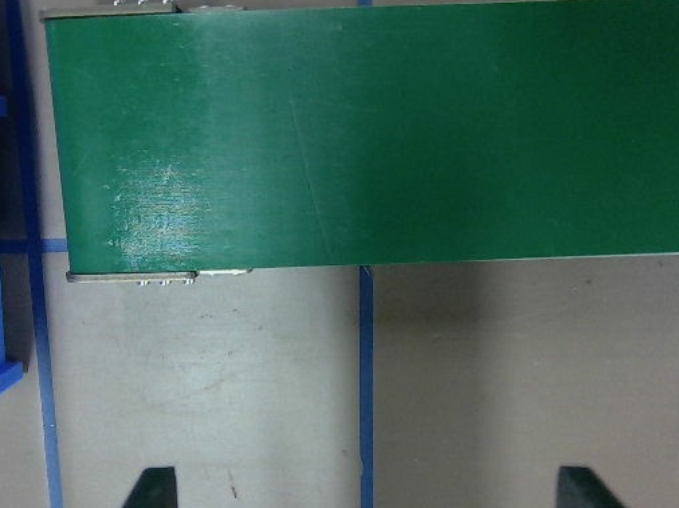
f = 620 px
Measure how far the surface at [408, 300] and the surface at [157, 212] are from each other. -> Roughly 18.5 cm in a straight line.
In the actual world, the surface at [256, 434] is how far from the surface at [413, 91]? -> I get 27.0 cm.
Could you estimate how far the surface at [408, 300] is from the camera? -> That's 44.4 cm.
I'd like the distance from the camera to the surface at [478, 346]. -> 45.1 cm.
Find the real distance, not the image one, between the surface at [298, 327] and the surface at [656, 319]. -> Just about 25.7 cm.
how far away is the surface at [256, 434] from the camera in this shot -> About 45.9 cm from the camera.
